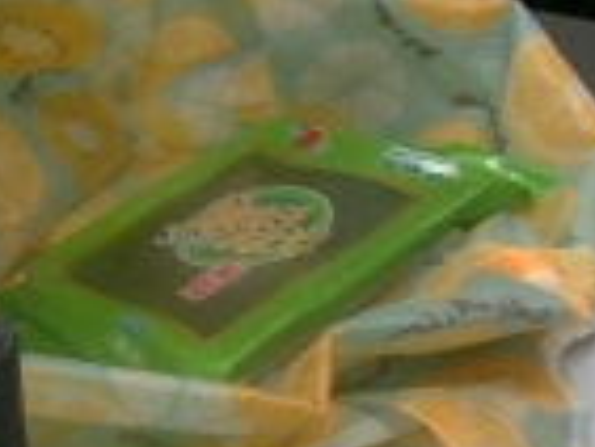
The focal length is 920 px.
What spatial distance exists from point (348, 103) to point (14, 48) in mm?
118

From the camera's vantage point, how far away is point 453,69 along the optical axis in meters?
0.336

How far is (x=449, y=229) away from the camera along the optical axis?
0.285 meters

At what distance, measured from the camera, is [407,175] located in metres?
0.304

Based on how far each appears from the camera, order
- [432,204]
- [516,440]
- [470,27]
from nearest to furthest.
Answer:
1. [516,440]
2. [432,204]
3. [470,27]

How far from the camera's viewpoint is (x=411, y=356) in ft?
0.770

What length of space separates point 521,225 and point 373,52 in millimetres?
88

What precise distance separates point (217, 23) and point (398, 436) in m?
0.199

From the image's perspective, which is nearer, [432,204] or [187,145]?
[432,204]

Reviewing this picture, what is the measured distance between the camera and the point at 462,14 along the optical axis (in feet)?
1.084

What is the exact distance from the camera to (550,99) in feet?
1.015

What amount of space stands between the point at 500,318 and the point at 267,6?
0.156 meters

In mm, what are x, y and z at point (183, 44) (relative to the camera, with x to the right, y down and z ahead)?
(-43, -67, 355)

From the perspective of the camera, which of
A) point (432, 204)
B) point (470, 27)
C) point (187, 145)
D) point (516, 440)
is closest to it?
point (516, 440)

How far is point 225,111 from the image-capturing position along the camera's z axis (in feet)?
1.243

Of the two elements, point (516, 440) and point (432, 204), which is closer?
point (516, 440)

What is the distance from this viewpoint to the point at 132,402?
167 mm

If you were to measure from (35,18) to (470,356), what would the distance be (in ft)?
0.578

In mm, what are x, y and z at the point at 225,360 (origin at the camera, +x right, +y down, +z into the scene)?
(-19, 36, 236)

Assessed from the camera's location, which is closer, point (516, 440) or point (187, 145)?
point (516, 440)

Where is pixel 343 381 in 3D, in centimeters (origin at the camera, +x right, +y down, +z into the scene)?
(1.1, 3.9, 22.3)

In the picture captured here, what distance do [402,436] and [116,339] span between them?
0.088 m

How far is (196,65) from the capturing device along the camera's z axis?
1.189 ft
